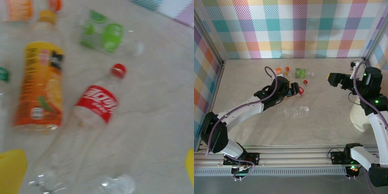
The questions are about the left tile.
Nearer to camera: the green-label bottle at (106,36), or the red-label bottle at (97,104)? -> The red-label bottle.
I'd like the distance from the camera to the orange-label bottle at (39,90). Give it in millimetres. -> 210 mm.
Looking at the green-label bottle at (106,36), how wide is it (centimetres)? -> 6.5 cm.
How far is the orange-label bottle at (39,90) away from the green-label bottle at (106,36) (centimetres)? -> 17.3 cm.
